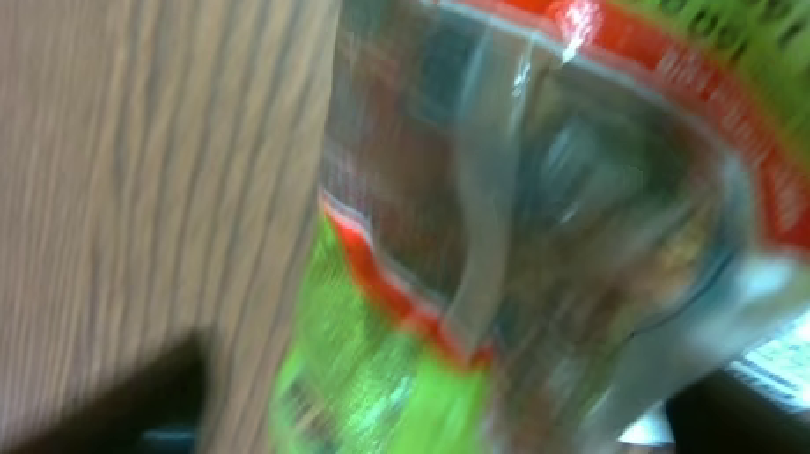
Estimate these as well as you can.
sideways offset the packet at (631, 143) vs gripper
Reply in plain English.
The side-to-side move that centers the gripper on the packet at (631, 143) is 0.042 m right.

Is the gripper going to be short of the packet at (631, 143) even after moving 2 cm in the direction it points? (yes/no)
yes

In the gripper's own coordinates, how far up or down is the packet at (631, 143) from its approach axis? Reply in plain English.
In the end effector's frame, the vertical correction needed to align with the packet at (631, 143) is 0.022 m up.

